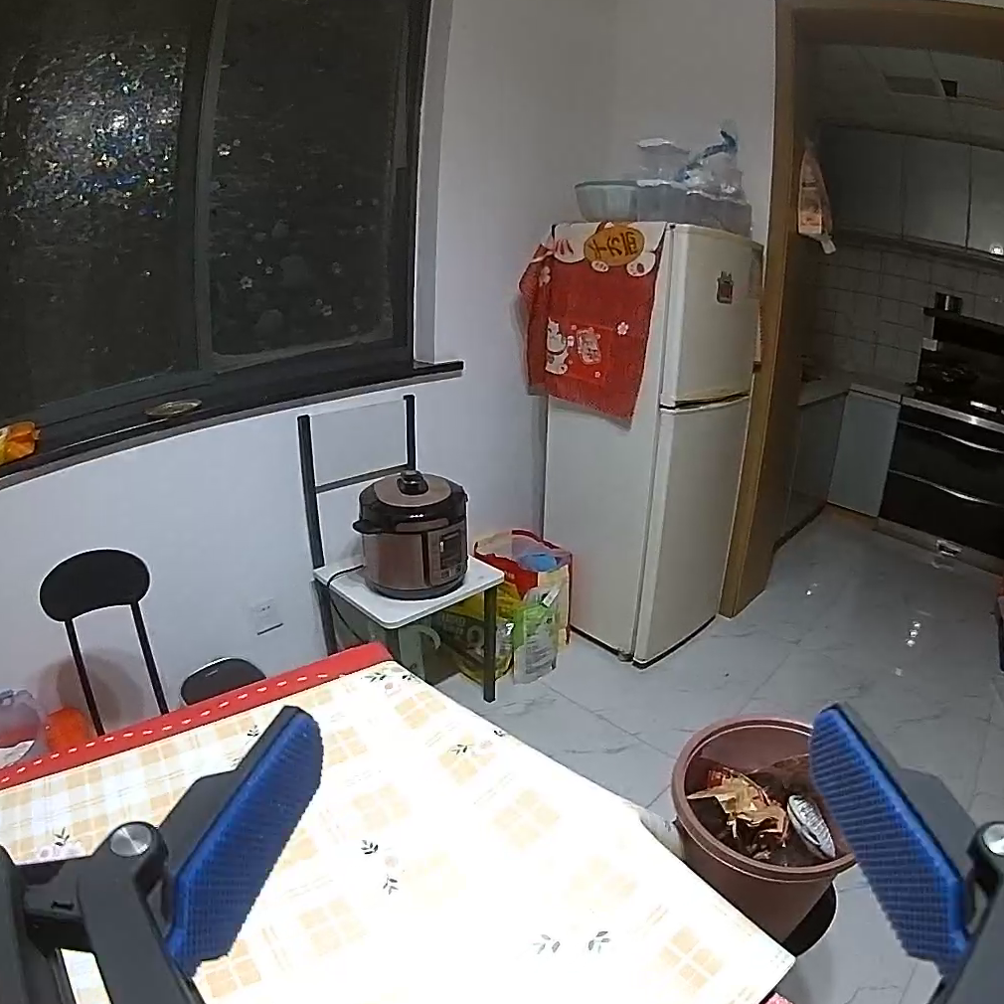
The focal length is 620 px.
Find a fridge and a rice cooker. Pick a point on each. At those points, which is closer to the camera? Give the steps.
Fridge: at (642, 495), depth: about 178.6 cm
Rice cooker: at (410, 513), depth: about 140.1 cm
Compare the depths: 140.1 < 178.6
Answer: rice cooker
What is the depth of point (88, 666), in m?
1.151
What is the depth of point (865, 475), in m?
3.146
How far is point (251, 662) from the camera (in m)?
1.449
